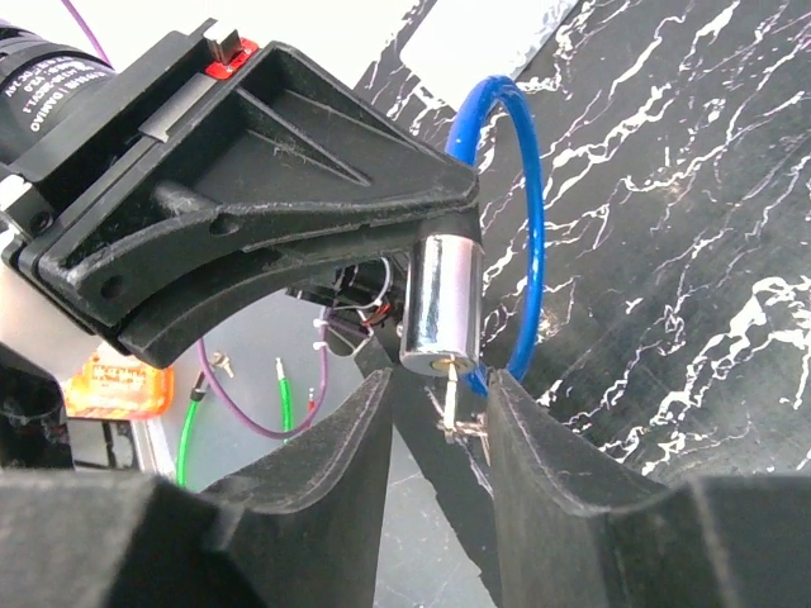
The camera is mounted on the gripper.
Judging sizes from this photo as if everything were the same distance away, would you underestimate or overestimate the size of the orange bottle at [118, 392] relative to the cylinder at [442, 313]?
Underestimate.
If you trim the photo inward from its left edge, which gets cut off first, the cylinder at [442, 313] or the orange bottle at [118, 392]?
The orange bottle.
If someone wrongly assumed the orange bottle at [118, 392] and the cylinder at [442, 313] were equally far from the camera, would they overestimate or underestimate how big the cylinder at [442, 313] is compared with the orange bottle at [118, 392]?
Overestimate.
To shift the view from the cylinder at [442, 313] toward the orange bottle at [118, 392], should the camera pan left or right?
Left.
